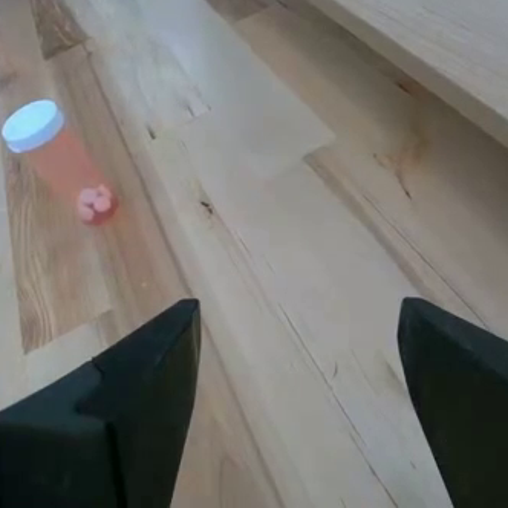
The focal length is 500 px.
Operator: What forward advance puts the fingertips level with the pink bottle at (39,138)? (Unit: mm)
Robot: 121
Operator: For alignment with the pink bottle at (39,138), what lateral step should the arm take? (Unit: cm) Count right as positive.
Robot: -10.6
